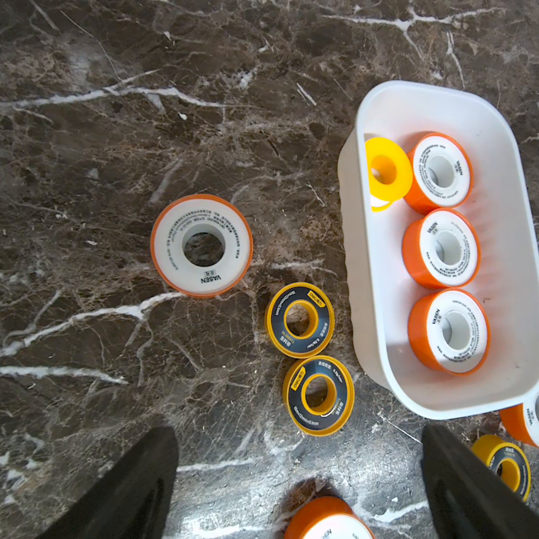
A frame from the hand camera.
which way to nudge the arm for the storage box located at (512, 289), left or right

right

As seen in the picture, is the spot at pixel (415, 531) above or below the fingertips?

below

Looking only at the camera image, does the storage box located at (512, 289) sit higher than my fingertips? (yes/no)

yes

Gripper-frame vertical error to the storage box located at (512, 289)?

down: 5.0 cm

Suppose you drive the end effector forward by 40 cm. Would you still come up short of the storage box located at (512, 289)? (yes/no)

no

